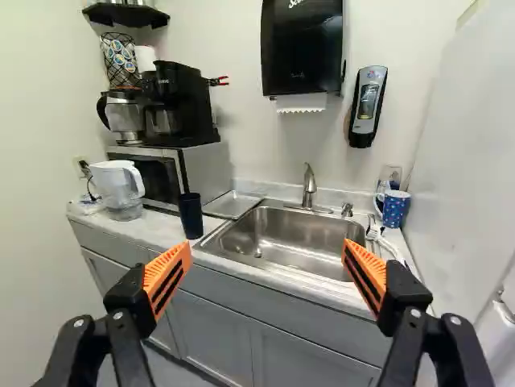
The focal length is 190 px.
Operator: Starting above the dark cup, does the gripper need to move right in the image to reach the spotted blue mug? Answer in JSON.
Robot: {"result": "yes"}
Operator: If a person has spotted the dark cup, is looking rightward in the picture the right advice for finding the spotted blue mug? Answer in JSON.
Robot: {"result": "yes"}
